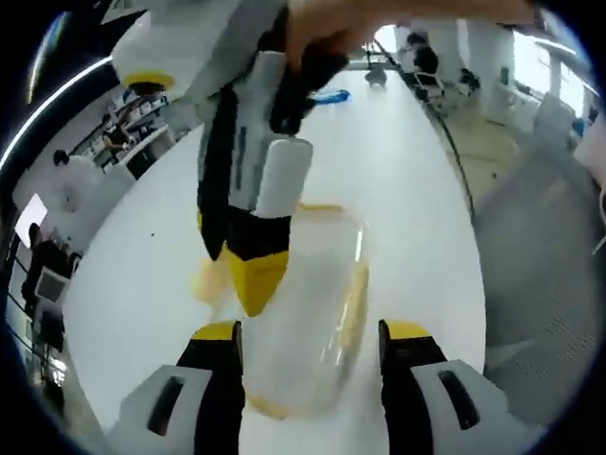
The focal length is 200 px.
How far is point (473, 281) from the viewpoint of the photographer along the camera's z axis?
164 millimetres

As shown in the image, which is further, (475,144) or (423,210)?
(475,144)

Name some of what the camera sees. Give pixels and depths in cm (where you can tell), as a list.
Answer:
- see-through plastic box [304,313]
- smooth white bench [401,207]: 26.0 cm

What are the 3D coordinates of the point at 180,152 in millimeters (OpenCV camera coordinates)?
(-539, -327, 731)

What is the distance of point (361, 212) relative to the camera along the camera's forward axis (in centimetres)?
27.1

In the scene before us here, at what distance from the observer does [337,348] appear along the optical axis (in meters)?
0.17

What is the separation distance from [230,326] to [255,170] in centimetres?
8.2

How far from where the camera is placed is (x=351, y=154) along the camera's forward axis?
0.38 meters

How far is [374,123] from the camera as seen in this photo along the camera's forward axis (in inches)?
18.21

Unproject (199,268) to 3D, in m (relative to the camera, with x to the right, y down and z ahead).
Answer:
(-0.155, 0.061, 0.273)

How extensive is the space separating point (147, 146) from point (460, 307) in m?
3.72

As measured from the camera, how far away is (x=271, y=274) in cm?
9.5

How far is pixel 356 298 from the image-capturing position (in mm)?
197

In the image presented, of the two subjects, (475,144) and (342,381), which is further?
(475,144)

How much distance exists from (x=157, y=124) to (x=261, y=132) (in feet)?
15.55

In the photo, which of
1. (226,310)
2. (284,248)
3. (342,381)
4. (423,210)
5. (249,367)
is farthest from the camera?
(423,210)

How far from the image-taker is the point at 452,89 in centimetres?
217.6

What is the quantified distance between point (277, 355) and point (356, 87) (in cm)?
106.6
